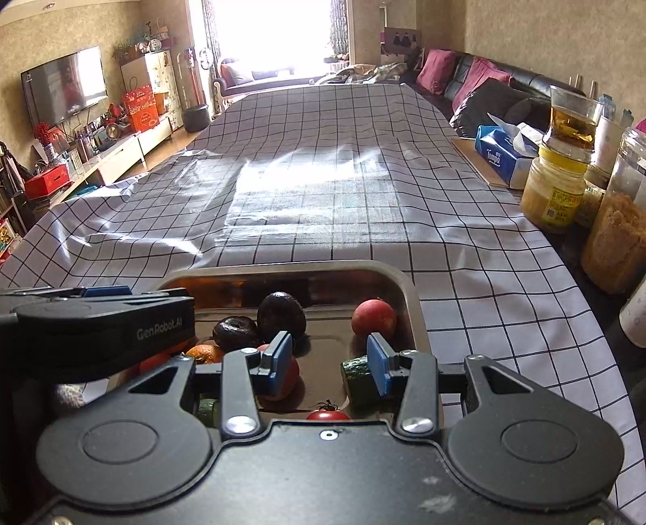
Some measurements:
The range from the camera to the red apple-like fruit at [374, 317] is 224mm.
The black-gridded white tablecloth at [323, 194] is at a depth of 395mm.
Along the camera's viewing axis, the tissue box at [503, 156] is 415mm out.
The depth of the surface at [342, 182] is 416mm.
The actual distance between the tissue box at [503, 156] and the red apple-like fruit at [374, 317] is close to 384mm.
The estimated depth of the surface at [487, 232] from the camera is 335mm.
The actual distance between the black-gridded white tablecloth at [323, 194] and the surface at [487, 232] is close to 218mm.
